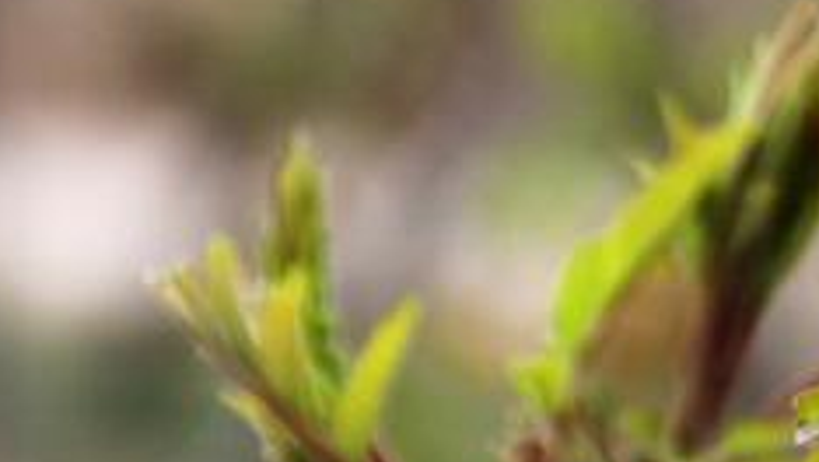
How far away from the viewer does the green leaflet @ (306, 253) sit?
75.6 cm
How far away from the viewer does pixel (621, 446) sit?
77.2 cm
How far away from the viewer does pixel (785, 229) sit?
78.0 cm
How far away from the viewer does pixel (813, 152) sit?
77.5 cm
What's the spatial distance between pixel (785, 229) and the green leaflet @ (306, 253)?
8.7 cm
